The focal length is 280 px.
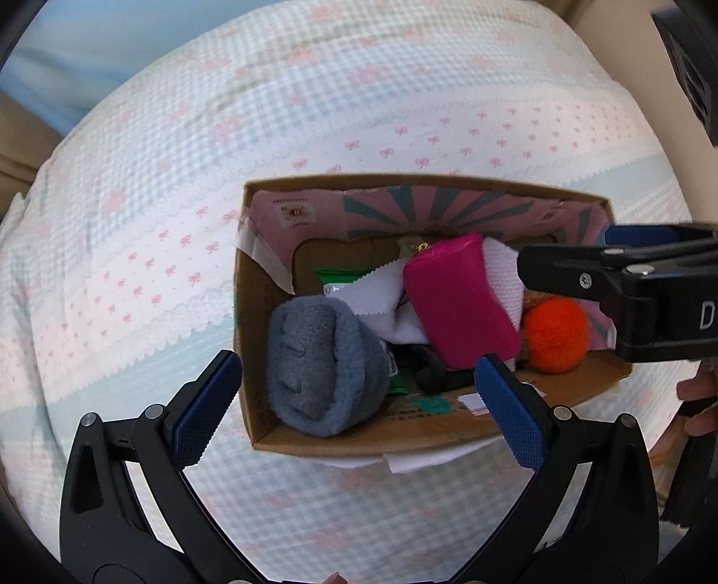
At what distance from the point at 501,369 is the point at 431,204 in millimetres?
139

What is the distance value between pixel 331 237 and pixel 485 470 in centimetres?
29.1

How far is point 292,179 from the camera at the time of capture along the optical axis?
166 millimetres

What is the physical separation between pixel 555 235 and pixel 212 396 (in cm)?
32.2

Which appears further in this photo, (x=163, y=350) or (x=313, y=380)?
(x=163, y=350)

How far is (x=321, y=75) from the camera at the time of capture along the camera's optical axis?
1.038 feet

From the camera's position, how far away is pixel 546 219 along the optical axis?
21.0 centimetres

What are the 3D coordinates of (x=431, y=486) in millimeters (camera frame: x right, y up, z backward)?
(77, -209, -218)

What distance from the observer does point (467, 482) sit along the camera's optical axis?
21.7 centimetres

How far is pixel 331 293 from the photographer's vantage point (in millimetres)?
220

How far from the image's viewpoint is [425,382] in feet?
0.690

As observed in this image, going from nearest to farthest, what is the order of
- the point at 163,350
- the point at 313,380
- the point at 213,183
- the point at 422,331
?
the point at 313,380 < the point at 422,331 < the point at 163,350 < the point at 213,183

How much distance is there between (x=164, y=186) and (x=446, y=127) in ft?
1.235

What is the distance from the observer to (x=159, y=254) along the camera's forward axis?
0.268m

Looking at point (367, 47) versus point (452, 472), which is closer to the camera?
point (452, 472)

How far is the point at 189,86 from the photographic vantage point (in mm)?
323

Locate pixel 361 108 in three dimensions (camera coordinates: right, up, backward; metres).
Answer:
(0.006, 0.223, -0.304)

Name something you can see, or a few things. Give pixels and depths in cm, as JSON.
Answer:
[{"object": "open cardboard box", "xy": [341, 437], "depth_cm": 15.3}, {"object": "green packet", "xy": [341, 276], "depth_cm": 23.8}, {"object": "pink zip pouch", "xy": [458, 300], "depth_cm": 18.4}, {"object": "rolled grey fleece sock", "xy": [325, 368], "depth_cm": 15.0}]
